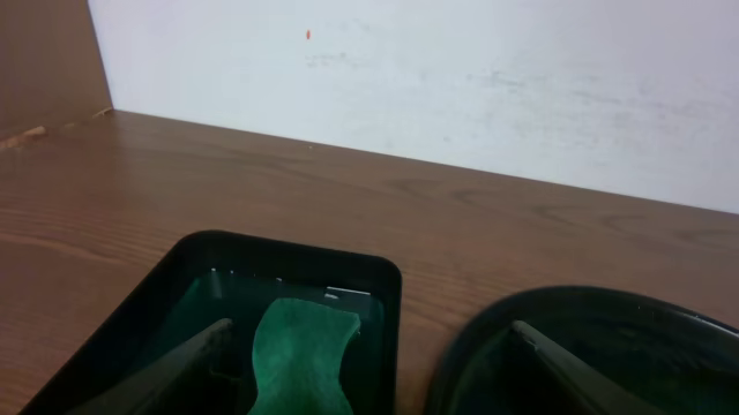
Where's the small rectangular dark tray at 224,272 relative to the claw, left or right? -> Left
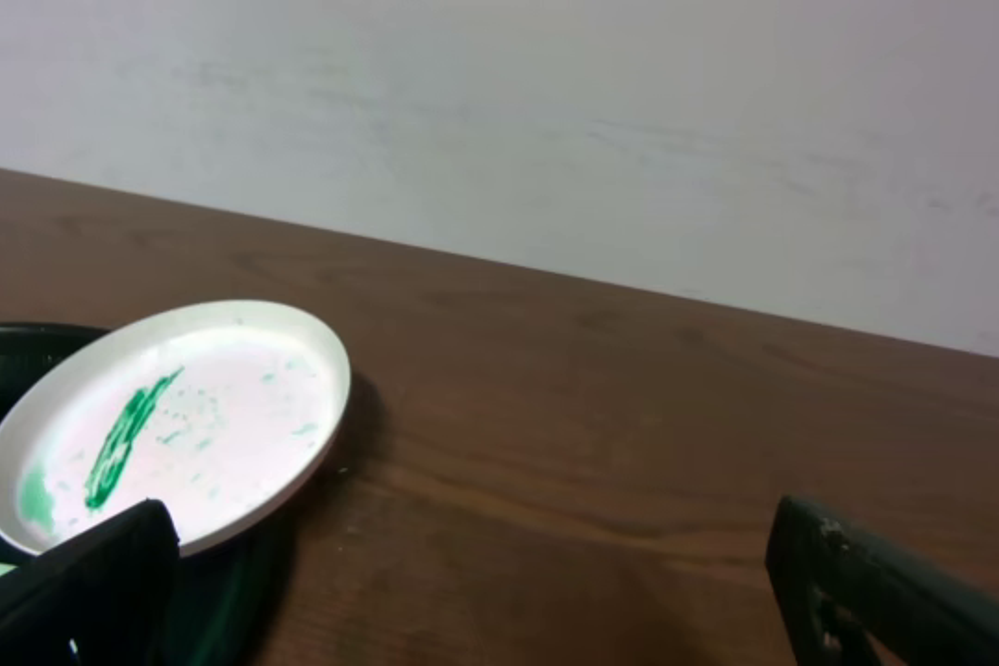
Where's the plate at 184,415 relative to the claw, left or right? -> Left
